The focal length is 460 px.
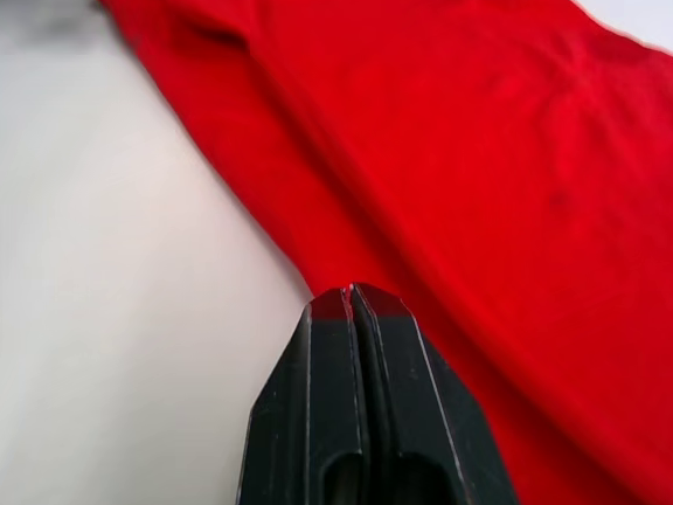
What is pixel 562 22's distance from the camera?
0.996 ft

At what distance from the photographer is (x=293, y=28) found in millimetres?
252

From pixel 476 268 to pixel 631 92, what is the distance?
17.2cm

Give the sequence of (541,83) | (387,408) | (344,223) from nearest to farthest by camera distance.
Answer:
(387,408) → (344,223) → (541,83)

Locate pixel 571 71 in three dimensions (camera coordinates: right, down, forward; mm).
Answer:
(135, -104, 267)

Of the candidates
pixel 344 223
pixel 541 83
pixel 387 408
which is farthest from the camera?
pixel 541 83

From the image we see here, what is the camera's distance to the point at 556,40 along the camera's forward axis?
0.29m

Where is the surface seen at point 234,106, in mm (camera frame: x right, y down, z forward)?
(-47, -66, 209)

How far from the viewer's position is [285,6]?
0.871 feet

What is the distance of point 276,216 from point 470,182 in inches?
3.38

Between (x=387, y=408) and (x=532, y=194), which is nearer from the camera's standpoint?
(x=387, y=408)

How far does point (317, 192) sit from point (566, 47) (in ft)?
0.69

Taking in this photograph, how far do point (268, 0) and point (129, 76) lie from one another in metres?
0.09

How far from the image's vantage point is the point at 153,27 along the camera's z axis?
0.791ft

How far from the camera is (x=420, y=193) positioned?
0.611ft

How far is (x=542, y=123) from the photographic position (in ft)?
0.76

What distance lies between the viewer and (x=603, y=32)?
0.979ft

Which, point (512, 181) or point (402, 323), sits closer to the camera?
point (402, 323)

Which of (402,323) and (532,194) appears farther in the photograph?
(532,194)

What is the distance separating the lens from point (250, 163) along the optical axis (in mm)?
187

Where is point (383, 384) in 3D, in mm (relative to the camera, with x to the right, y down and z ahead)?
(6, 18, 63)

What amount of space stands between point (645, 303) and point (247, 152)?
6.33 inches
